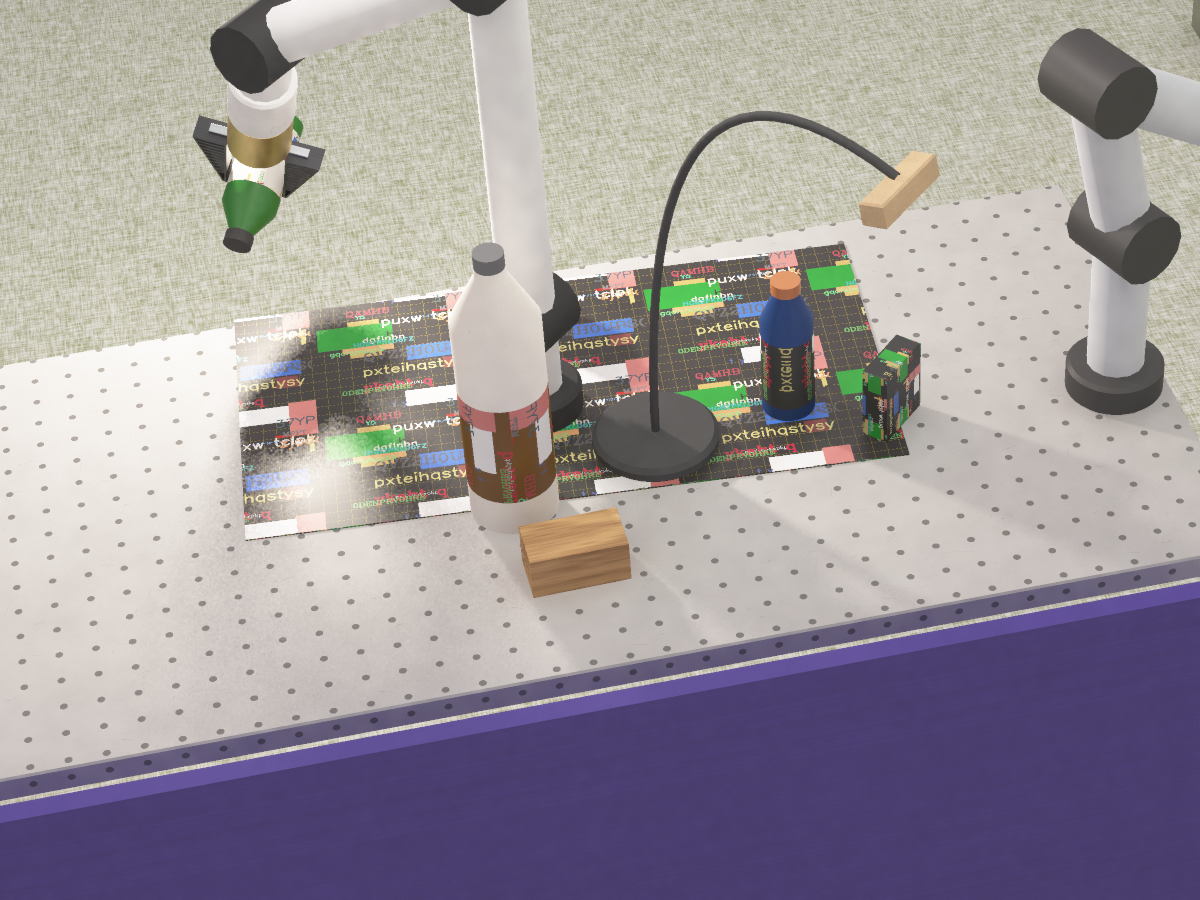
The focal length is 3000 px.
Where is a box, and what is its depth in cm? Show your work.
Location: (891, 387)
Endpoints: (891, 340), (891, 436)
Size in pixels = 436 - 340 = 96 px
True size ≈ 9.6 cm
Depth = focal length × true size / size in pixels = 3000 × 9.6 / 96 = 300.0 cm
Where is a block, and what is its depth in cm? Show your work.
Location: (575, 552)
Endpoints: (523, 562), (627, 541)
Size in pixels = √((627 - 523)² + (562 - 541)²) = 106 px
True size ≈ 10.1 cm
Depth = focal length × true size / size in pixels = 3000 × 10.1 / 106 = 285.8 cm
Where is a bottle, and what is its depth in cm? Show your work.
Location: (787, 350)
Endpoints: (760, 346), (813, 345)
Size in pixels = √((813 - 760)² + (346 - 345)²) = 53 px
True size ≈ 5.2 cm
Depth = focal length × true size / size in pixels = 3000 × 5.2 / 53 = 294.3 cm
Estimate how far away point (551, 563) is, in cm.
282.9
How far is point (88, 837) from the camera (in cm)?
256.5
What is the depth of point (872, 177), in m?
4.425
